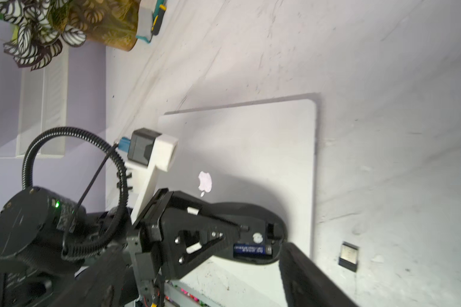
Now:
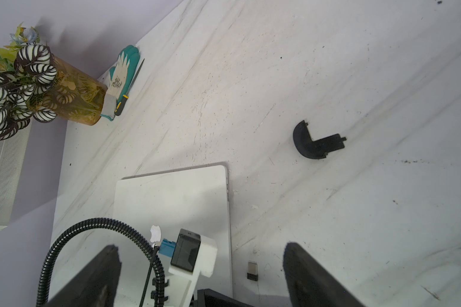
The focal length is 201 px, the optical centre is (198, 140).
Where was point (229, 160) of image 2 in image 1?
[321, 91]
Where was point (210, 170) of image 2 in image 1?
[288, 106]
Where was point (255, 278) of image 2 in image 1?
[353, 268]
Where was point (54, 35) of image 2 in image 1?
out of view
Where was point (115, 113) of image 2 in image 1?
[152, 32]
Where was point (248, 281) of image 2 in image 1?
[339, 268]
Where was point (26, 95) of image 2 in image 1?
[44, 9]
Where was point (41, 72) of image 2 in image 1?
out of view
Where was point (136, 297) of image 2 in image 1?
hidden
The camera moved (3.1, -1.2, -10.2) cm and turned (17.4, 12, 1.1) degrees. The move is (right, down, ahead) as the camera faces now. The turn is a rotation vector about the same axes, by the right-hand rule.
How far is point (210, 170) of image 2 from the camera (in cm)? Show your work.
In image 1: (288, 106)
Lens distortion: small
With the camera's turn undone = (288, 106) rotated by (-17.4, -12, -1.1) degrees = (241, 167)
Parallax in x = 241 - 210 = 31 px
Pixels from centre = 241 - 198 = 43 px
Depth = (focal length · move right - pixels from centre · move ahead) / parallax = (201 · 3.1 - 43 · (-10.2)) / 31 = (623.1 - (-438.6)) / 31 = 1061.7 / 31 = 34.2 cm
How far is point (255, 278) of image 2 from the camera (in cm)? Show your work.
In image 1: (353, 268)
Lens distortion: small, but non-square pixels can throw off triangulation
Depth ≈ 27.1 cm
